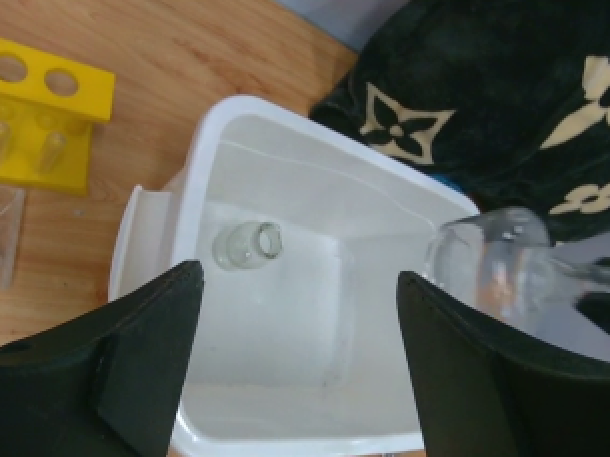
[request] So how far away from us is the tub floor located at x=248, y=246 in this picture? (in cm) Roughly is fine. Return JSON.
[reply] {"value_cm": 39}
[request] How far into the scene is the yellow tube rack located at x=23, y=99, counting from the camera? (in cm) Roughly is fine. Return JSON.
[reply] {"value_cm": 28}
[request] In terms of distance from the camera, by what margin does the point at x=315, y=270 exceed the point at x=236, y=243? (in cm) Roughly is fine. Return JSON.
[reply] {"value_cm": 12}
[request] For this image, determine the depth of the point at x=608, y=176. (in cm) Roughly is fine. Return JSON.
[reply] {"value_cm": 61}
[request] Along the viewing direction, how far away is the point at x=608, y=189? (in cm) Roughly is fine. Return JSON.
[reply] {"value_cm": 63}
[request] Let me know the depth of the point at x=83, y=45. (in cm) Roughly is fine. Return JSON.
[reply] {"value_cm": 40}
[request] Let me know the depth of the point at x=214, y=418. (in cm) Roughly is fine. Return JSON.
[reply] {"value_cm": 27}
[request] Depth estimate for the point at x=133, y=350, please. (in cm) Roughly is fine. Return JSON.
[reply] {"value_cm": 9}
